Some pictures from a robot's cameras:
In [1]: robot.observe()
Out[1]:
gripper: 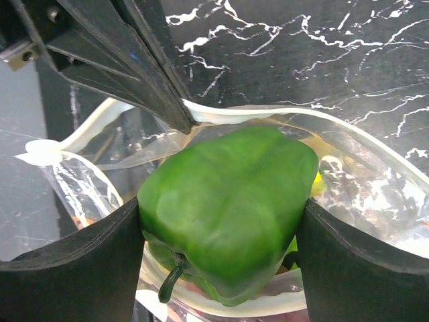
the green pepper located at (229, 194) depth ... 5 inches.
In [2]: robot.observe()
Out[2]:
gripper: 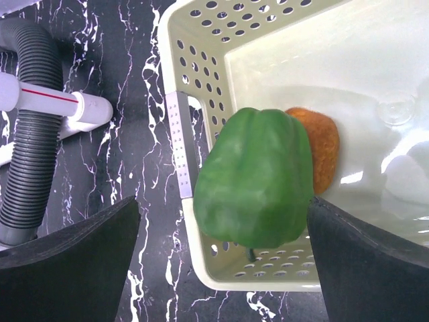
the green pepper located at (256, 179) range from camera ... 7 inches.
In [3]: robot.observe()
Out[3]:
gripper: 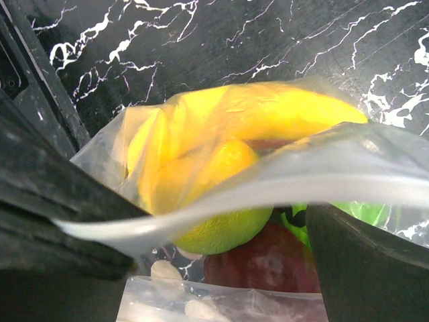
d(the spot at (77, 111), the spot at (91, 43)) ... 3 inches.
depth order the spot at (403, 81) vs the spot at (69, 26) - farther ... The spot at (69, 26).
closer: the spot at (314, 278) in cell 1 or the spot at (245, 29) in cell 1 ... The spot at (314, 278) in cell 1.
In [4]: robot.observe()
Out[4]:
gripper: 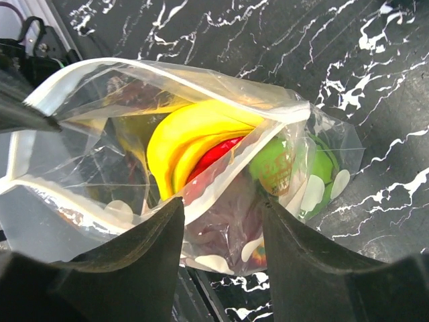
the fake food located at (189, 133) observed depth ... 11 inches.
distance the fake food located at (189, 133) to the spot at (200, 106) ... 1 inch.
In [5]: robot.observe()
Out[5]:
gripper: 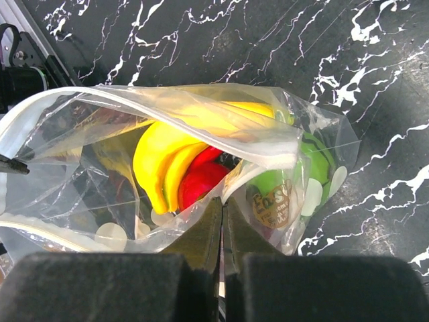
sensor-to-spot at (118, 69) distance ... 16 inches.
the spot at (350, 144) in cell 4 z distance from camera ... 11 inches.
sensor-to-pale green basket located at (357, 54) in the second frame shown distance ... 9 inches.
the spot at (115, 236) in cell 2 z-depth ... 5 inches.
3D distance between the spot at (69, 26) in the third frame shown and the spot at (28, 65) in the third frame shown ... 3 inches.
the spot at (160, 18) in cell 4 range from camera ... 16 inches.
